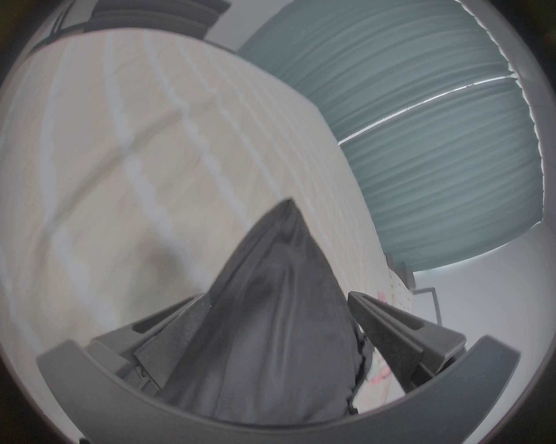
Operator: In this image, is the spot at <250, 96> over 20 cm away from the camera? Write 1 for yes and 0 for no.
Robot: 1
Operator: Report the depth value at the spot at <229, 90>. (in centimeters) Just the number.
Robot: 21.9
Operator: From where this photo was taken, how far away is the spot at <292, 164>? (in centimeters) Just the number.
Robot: 29.5
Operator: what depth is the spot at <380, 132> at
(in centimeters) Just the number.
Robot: 100.7
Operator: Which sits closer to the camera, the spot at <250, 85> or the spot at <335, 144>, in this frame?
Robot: spot at <250, 85>
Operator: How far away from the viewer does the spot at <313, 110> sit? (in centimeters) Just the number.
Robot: 75.6
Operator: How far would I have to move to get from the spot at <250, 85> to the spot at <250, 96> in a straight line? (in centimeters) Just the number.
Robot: 6.7
